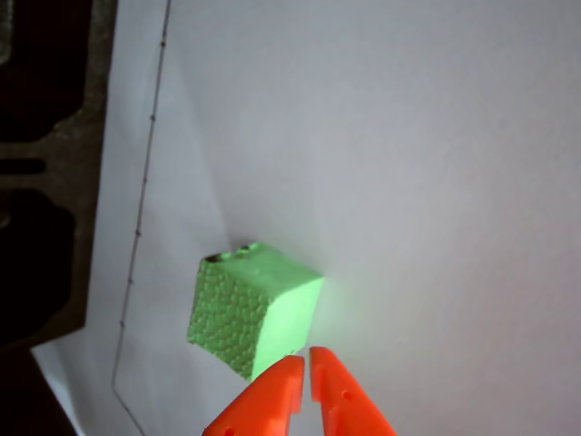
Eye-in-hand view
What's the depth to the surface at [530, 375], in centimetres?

About 8.8 cm.

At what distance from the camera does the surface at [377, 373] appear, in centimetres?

About 11.6 cm.

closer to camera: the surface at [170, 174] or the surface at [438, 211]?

The surface at [438, 211].

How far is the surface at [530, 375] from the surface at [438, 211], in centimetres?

About 5.3 cm.

